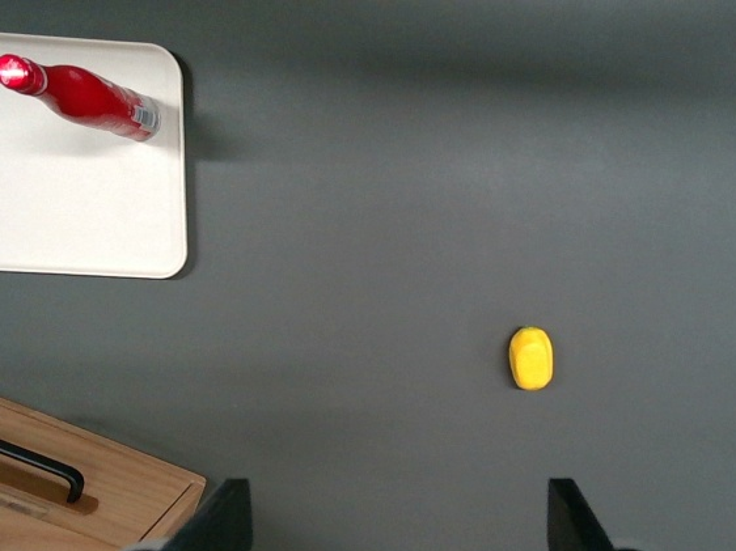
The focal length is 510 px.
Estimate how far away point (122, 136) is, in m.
0.587
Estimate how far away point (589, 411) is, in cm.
66.9
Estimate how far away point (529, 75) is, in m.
0.589
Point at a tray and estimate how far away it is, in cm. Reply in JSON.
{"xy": [94, 199], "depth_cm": 59.8}
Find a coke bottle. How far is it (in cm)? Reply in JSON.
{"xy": [83, 97], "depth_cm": 45.8}
